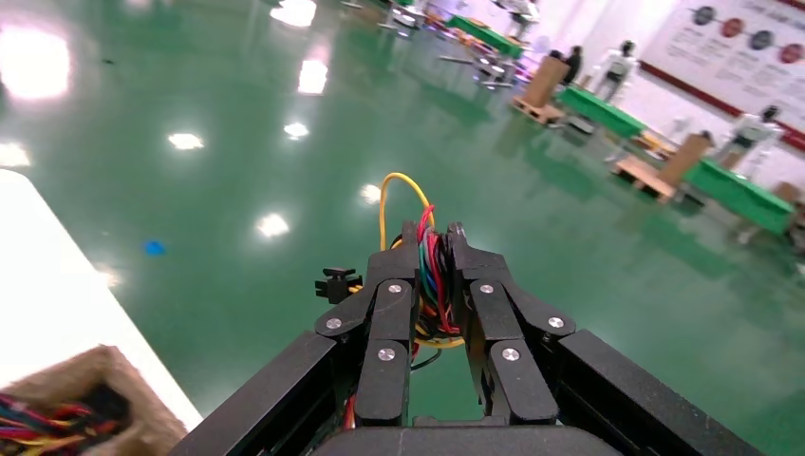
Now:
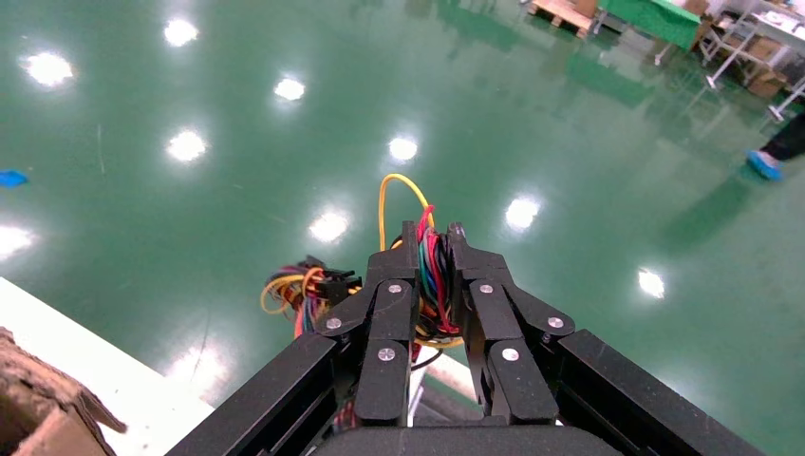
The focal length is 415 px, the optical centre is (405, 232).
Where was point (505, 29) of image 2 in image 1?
[589, 179]
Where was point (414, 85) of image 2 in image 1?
[496, 220]
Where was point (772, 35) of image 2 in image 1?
out of view
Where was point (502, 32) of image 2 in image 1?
[586, 181]
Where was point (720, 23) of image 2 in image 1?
out of view
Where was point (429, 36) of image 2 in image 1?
[516, 175]
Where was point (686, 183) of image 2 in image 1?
[779, 373]
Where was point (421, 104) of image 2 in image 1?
[500, 238]
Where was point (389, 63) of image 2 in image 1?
[476, 195]
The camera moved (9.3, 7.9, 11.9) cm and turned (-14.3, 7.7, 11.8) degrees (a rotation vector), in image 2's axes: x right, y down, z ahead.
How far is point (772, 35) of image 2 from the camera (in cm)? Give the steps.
Match in image 1: out of view, so can't triangulate
Depth by eye ~ 520.2 cm
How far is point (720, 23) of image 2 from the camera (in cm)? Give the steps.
Match in image 1: out of view, so can't triangulate
Depth by eye ~ 545.2 cm
